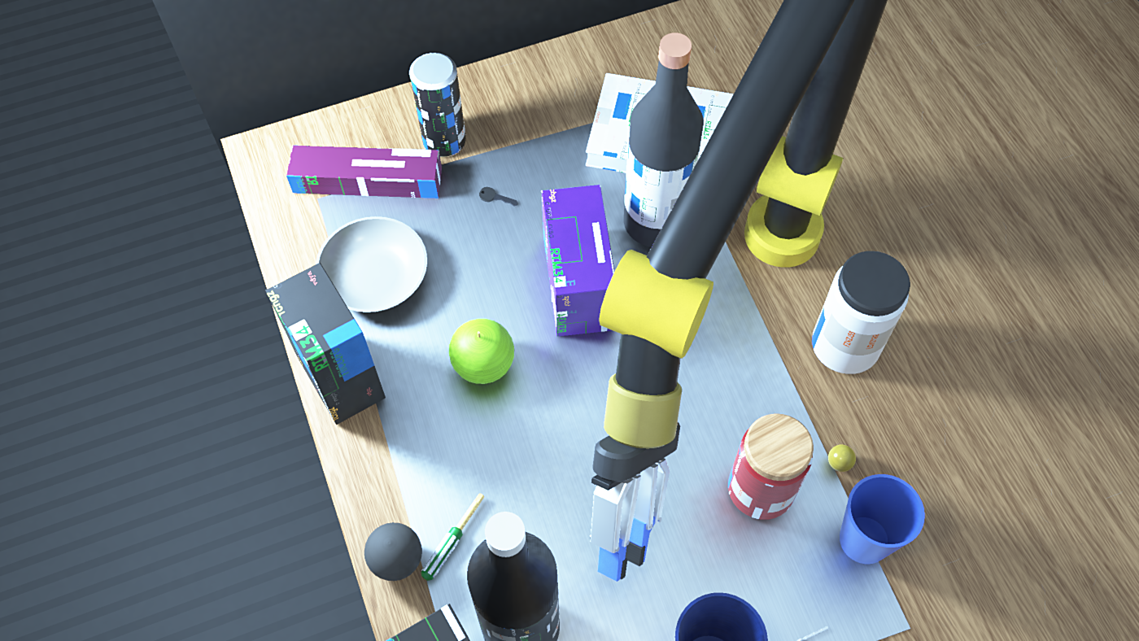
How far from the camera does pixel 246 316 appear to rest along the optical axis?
210.8 cm

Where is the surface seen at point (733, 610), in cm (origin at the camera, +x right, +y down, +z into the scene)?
(15.0, 26.6, 105.4)

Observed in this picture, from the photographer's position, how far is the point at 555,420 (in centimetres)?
123.2

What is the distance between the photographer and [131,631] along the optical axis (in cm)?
183.7

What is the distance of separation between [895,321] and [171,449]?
1.325m

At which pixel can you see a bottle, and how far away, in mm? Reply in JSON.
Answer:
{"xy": [514, 583], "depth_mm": 919}

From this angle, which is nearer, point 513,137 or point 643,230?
point 643,230

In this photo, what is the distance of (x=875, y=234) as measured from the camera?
1.343 metres

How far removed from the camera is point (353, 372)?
1161 millimetres

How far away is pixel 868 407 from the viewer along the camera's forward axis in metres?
1.239

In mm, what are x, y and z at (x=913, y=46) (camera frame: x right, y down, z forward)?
(442, -352, 1478)

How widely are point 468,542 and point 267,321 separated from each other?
1060 mm

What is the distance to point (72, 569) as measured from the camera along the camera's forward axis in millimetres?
1885

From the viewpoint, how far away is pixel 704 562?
115.8cm

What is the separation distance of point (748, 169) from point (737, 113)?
4.6 cm

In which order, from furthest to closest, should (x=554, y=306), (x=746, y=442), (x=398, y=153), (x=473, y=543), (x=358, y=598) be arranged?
(x=358, y=598), (x=398, y=153), (x=554, y=306), (x=473, y=543), (x=746, y=442)

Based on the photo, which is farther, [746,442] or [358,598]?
[358,598]

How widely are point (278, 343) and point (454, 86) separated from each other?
0.928 m
